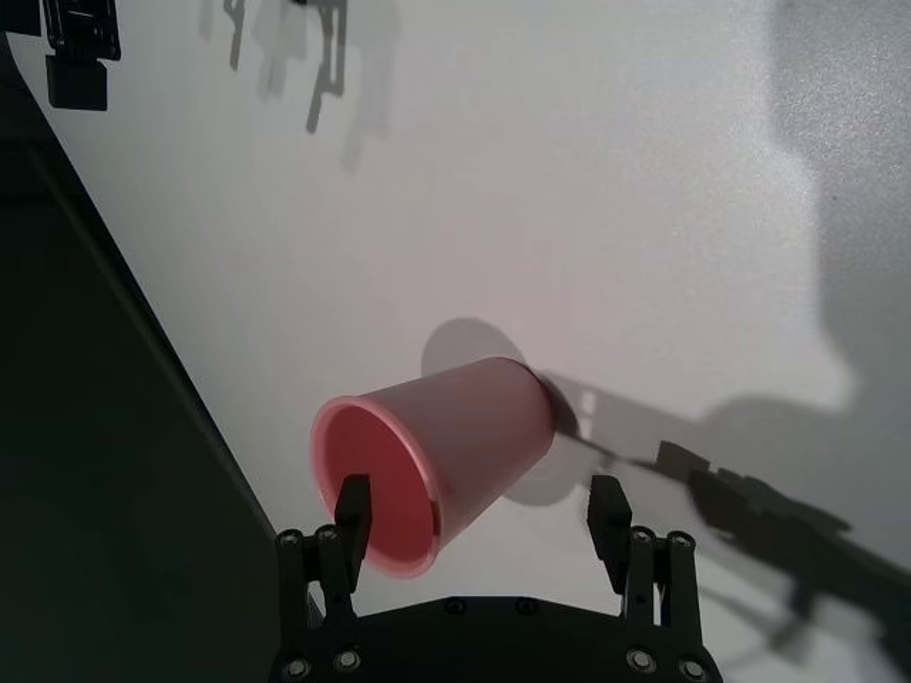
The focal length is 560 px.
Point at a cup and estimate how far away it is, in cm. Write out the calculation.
Location: (464, 443)
Endpoints: (378, 391), (487, 505)
Size in the image = √((487 - 378)² + (505 - 391)²) = 158 px
True size ≈ 5.5 cm
Distance from the camera = focal length · true size / size in the image = 560 · 5.5 / 158 = 19.5 cm
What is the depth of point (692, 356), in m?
0.19
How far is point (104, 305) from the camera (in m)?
1.10
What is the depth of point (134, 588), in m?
0.78
